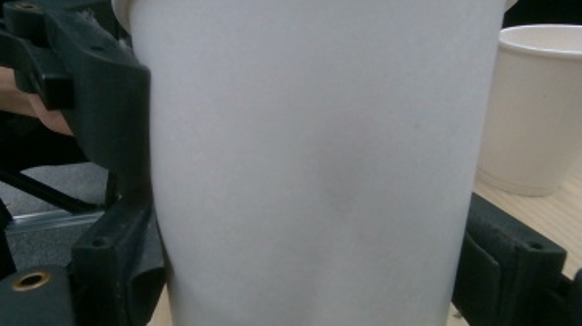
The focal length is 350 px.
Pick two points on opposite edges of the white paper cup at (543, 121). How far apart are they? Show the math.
Actual span ≈ 12.8 cm
Opposite edges: (531, 194), (559, 26)
Span in pixels = √((559 − 531)² + (194 − 26)²) = 170 px
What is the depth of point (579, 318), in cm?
5.7
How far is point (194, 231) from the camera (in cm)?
6.2
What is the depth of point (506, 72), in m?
0.233
